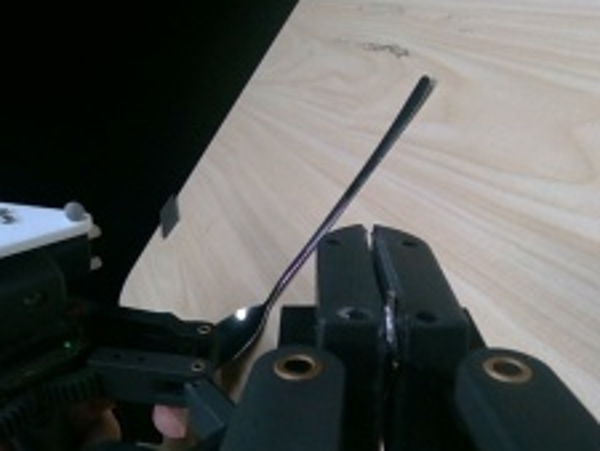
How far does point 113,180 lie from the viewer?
1.058 meters

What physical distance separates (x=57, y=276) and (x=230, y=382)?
0.112 metres

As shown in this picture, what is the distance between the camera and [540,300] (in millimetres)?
168

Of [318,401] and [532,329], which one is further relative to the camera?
[532,329]

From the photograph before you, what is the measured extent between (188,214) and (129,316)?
0.205 metres

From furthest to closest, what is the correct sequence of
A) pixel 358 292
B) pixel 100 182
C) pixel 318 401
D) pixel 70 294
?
pixel 100 182 > pixel 70 294 > pixel 358 292 > pixel 318 401

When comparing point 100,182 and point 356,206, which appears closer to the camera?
point 356,206

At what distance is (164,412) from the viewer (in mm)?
228

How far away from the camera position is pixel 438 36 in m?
0.277

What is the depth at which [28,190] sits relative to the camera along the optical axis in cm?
100.8

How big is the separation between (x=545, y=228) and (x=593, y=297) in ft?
0.098

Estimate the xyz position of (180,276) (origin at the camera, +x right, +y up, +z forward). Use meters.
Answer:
(-0.083, -0.035, 0.405)

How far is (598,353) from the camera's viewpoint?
0.484 ft

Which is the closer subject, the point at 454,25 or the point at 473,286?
the point at 473,286

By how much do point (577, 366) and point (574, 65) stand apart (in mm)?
107

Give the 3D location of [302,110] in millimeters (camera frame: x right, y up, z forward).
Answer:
(2, 72, 365)

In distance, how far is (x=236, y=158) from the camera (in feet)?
1.378

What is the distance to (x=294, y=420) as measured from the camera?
2.39 inches

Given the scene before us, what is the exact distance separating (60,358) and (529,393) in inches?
8.01

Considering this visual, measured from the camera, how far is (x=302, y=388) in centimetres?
6.6

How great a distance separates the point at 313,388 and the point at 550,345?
0.381 ft

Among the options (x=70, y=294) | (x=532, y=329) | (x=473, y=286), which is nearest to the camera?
(x=532, y=329)

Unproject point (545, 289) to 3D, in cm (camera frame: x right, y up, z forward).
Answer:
(7.2, -1.9, 16.9)
